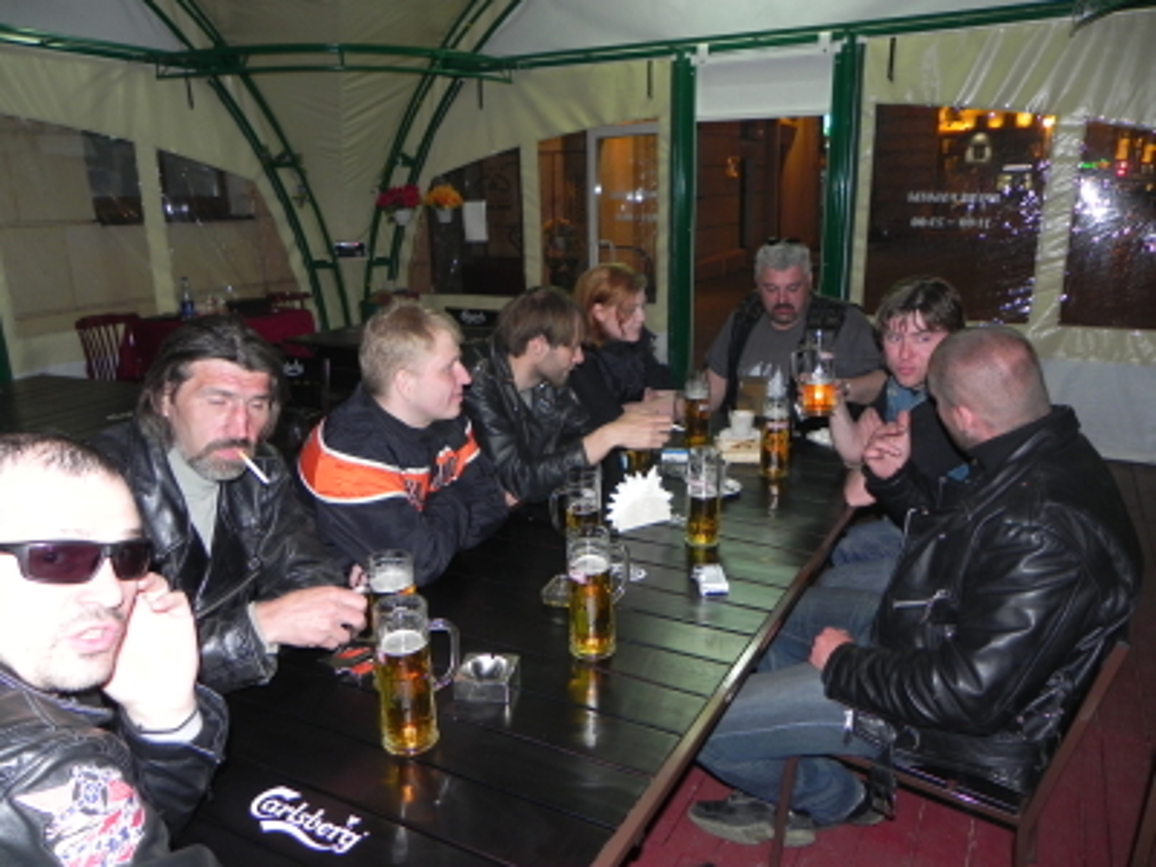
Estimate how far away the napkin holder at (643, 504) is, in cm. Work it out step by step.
Edge pixels: (606, 516), (671, 499)
True size ≈ 14.8 cm
Size in pixels = √((671 - 606)² + (516 - 499)²) = 67 px
Focal length ≈ 870 px
Depth = focal length · true size / size in pixels = 870 · 14.8 / 67 = 192.2 cm
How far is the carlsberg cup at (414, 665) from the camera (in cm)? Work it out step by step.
Edge pixels: (414, 593), (414, 756)
True size ≈ 21.4 cm
Size in pixels = 756 - 593 = 163 px
Depth = focal length · true size / size in pixels = 870 · 21.4 / 163 = 114.2 cm
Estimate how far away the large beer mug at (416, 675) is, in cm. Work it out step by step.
Edge pixels: (416, 593), (416, 756)
True size ≈ 21.4 cm
Size in pixels = 756 - 593 = 163 px
Depth = focal length · true size / size in pixels = 870 · 21.4 / 163 = 114.2 cm
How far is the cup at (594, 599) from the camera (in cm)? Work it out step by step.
Edge pixels: (589, 537), (593, 662)
True size ≈ 20.2 cm
Size in pixels = √((593 - 589)² + (662 - 537)²) = 125 px
Depth = focal length · true size / size in pixels = 870 · 20.2 / 125 = 140.6 cm
